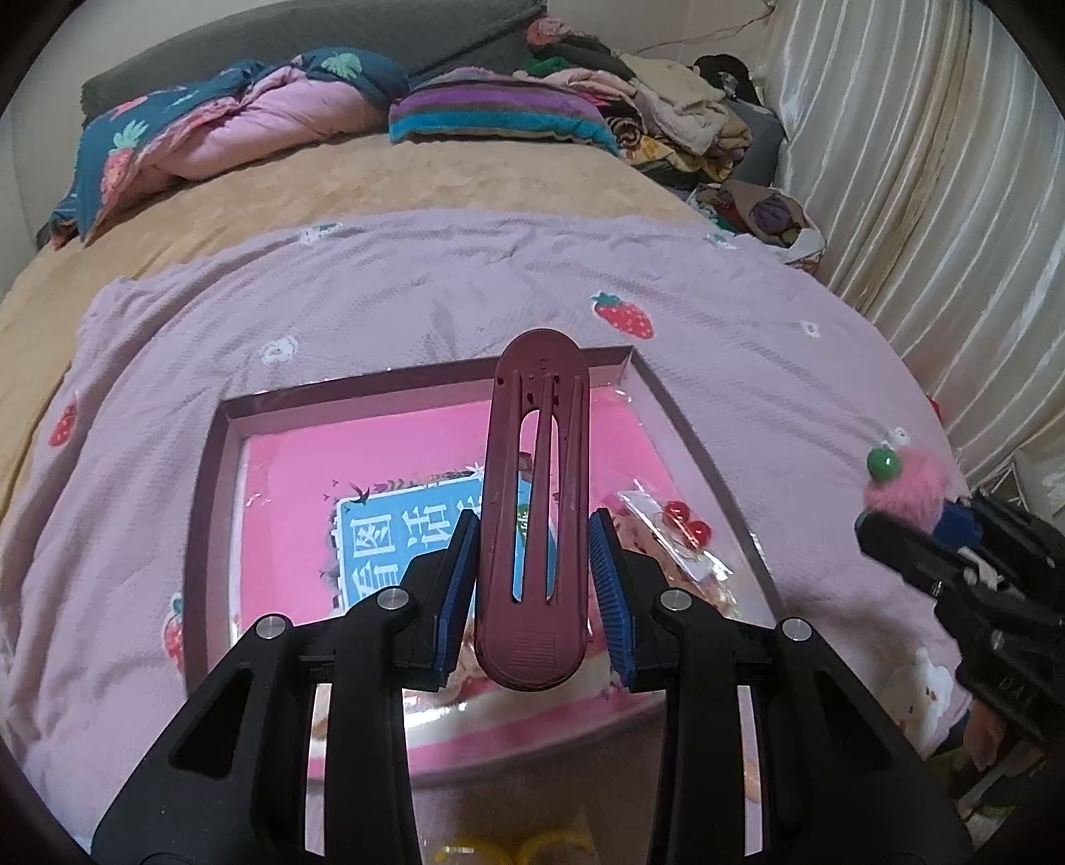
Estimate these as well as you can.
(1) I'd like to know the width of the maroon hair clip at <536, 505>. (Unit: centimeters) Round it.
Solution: ~3 cm
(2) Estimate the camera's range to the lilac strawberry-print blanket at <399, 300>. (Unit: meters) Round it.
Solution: ~0.35 m
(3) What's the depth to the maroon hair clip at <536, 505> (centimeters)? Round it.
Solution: ~12 cm
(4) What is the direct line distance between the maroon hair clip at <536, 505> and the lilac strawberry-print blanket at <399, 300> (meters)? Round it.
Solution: ~0.29 m
